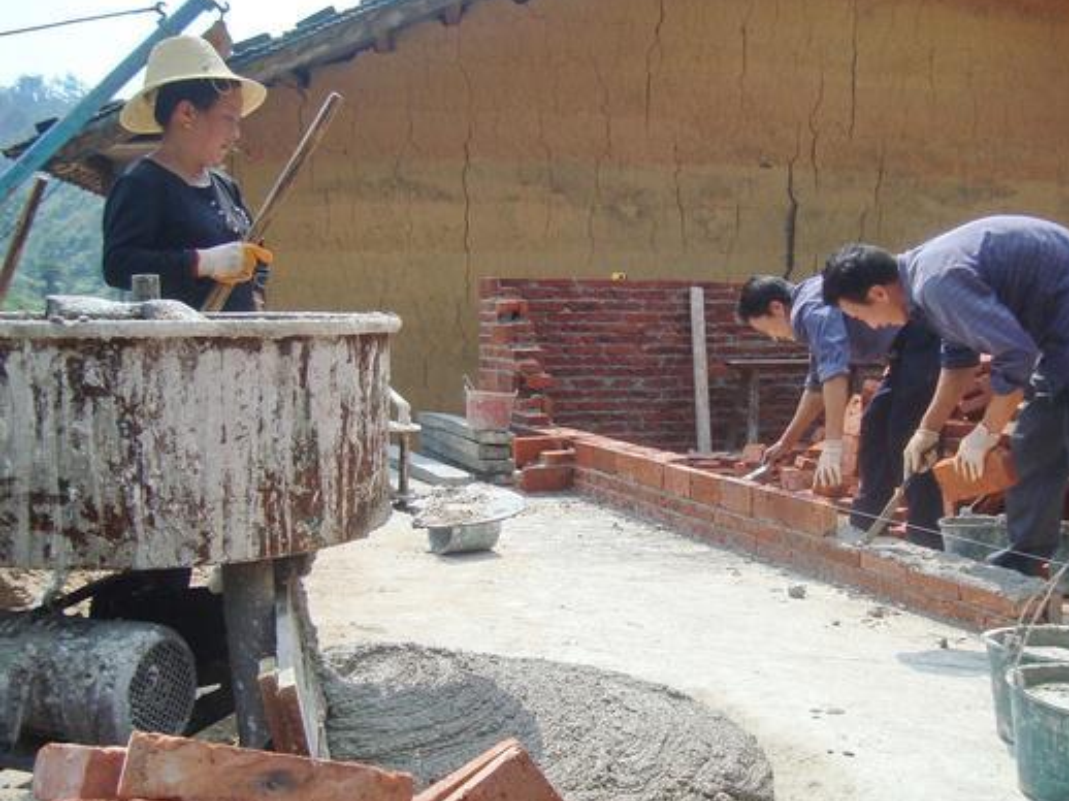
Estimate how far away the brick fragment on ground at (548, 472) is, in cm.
771.5
